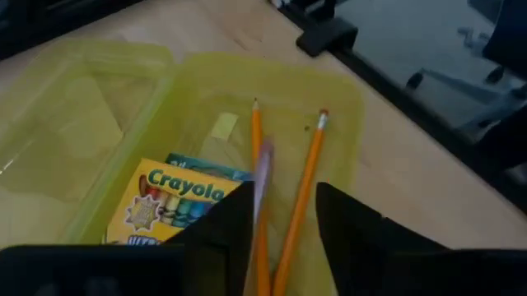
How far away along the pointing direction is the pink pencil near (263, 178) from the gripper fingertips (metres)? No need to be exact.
0.07 metres
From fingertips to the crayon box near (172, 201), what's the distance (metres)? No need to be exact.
0.08 metres
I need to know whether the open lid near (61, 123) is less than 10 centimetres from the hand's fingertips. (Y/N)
N
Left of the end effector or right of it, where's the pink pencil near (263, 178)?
left
